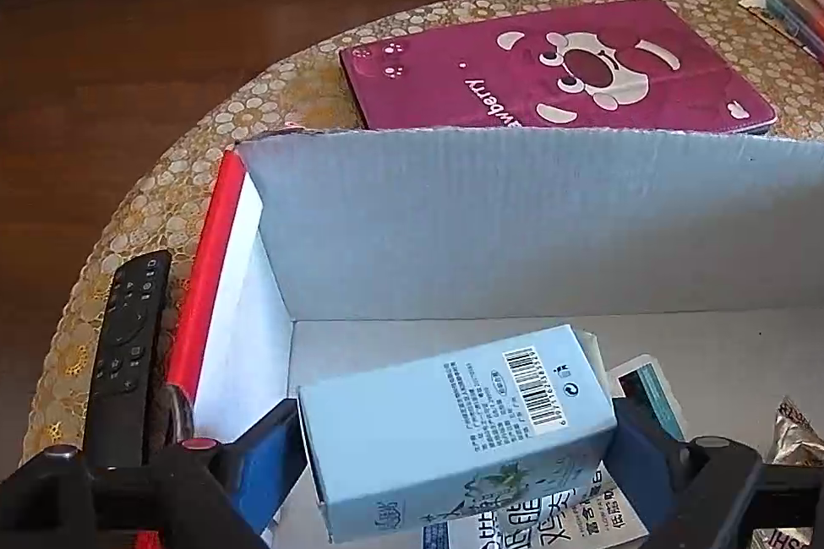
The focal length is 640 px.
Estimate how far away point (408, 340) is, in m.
0.284
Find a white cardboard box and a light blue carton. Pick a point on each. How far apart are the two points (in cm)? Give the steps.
White cardboard box: at (346, 250), depth: about 25.2 cm
Light blue carton: at (496, 426), depth: about 13.2 cm
Offset in the image plane: about 6.6 cm
Depth offset = 25.2 - 13.2 = 12.0 cm
Distance = sqrt(offset in the image plane^2 + depth offset^2) = sqrt(6.6^2 + 12.0^2) = 13.7 cm
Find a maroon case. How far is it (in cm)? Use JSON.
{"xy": [619, 63], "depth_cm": 39.5}
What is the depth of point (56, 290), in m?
0.935
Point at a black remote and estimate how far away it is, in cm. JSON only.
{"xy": [125, 353], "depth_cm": 26.0}
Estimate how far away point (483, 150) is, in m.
0.217
